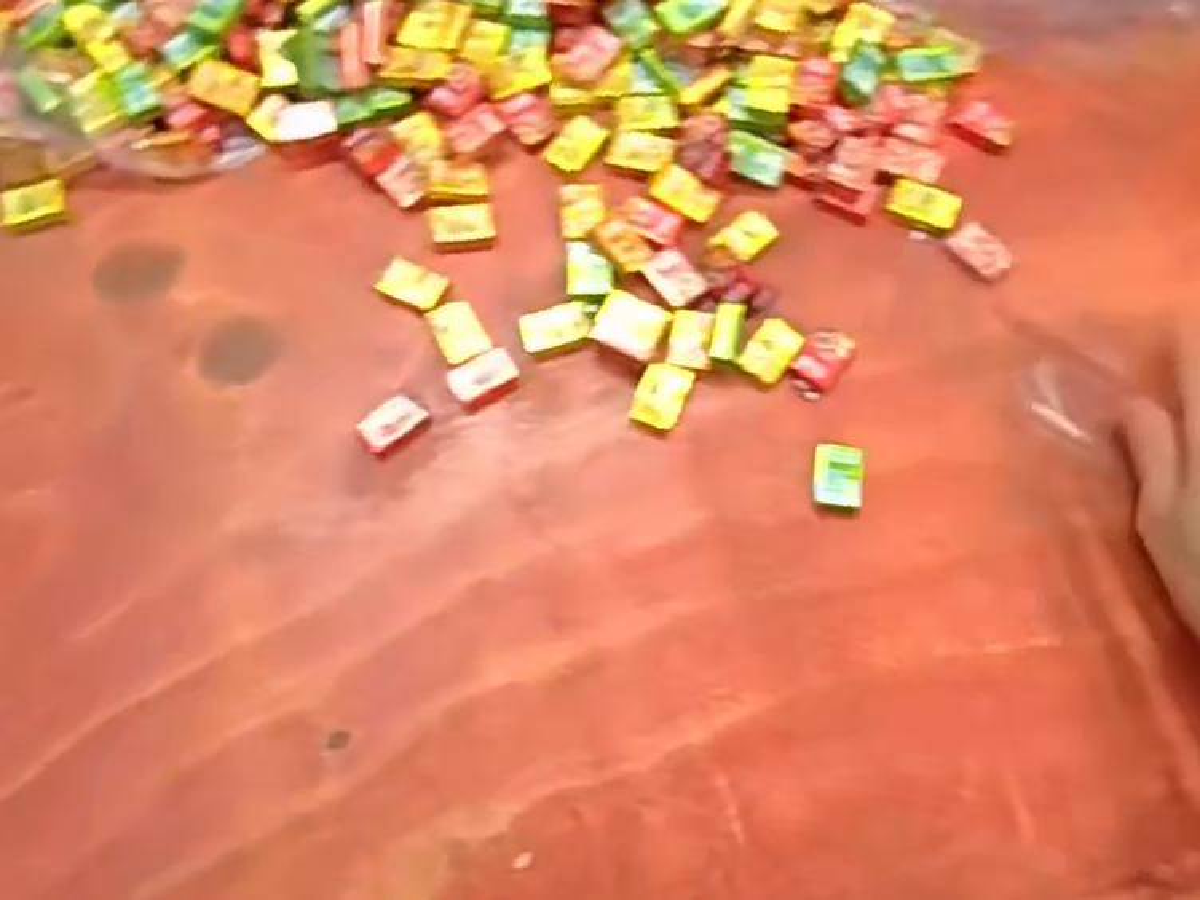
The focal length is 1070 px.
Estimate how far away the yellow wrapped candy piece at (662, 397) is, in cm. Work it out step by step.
Endpoints: (673, 365), (648, 428)
Actual size ≈ 2.7 cm
Size in pixels = √((673 − 648)² + (428 − 365)²) = 68 px
Distance = focal length × actual size ÷ size in pixels = 1070 × 2.7 ÷ 68 = 42.5 cm
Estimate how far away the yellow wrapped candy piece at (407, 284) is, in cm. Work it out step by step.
Endpoints: (381, 272), (443, 299)
Actual size ≈ 2.7 cm
Size in pixels = √((443 − 381)² + (299 − 272)²) = 68 px
Distance = focal length × actual size ÷ size in pixels = 1070 × 2.7 ÷ 68 = 42.5 cm
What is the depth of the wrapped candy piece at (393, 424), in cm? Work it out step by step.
Endpoints: (362, 444), (419, 402)
Actual size ≈ 2.8 cm
Size in pixels = √((419 − 362)² + (444 − 402)²) = 71 px
Distance = focal length × actual size ÷ size in pixels = 1070 × 2.8 ÷ 71 = 42.2 cm
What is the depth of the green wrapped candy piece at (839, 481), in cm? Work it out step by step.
Endpoints: (839, 444), (839, 510)
Actual size ≈ 2.6 cm
Size in pixels = 510 − 444 = 66 px
Distance = focal length × actual size ÷ size in pixels = 1070 × 2.6 ÷ 66 = 42.2 cm
